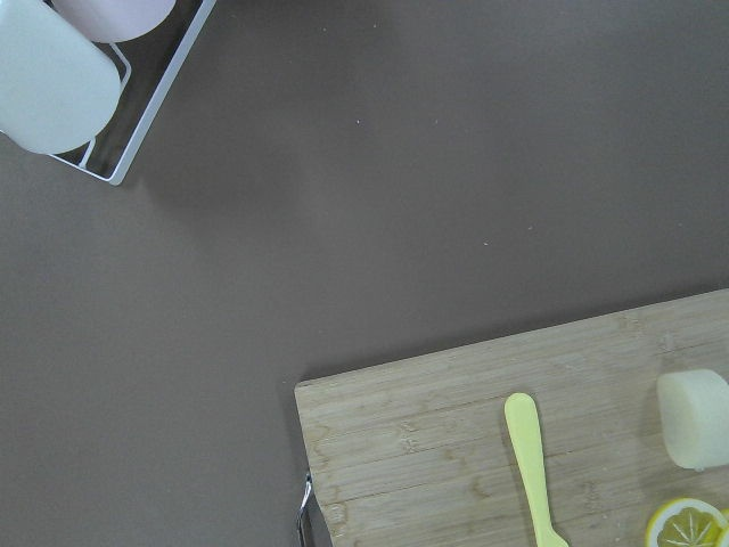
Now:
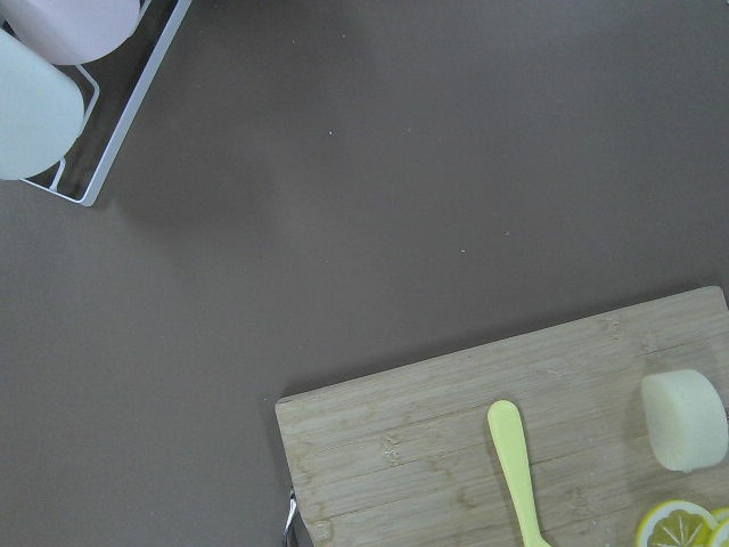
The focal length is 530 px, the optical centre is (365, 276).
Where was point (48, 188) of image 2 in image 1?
[77, 165]
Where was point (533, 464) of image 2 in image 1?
[547, 457]
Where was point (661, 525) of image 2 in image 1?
[671, 522]
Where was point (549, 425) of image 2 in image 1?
[565, 419]
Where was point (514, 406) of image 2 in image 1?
[531, 399]
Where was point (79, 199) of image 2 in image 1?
[107, 178]
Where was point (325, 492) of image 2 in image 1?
[340, 476]
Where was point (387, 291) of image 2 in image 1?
[409, 280]
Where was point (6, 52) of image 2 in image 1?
[49, 27]
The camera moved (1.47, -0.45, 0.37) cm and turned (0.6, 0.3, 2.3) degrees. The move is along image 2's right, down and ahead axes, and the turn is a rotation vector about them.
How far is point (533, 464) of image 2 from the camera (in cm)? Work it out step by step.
In image 1: (547, 457)
Lens distortion: small
Without the rotation = (547, 457) rotated by (-0.6, -0.3, -2.3) degrees = (552, 455)
Disparity in x = 552 - 533 = 19 px
Pixels from centre = 552 - 365 = 187 px
Depth = (focal length * move right - pixels from centre * move ahead) / disparity = (530 * 1.47 - 187 * 0.37) / 19 = (779.1 - 69.19) / 19 = 709.91 / 19 = 37.4 cm
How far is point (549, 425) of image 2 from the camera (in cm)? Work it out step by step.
In image 1: (565, 419)
Lens distortion: small
Without the rotation = (565, 419) rotated by (-0.6, -0.3, -2.3) degrees = (568, 417)
Disparity in x = 568 - 549 = 19 px
Pixels from centre = 568 - 365 = 203 px
Depth = (focal length * move right - pixels from centre * move ahead) / disparity = (530 * 1.47 - 203 * 0.37) / 19 = (779.1 - 75.11) / 19 = 703.99 / 19 = 37.1 cm
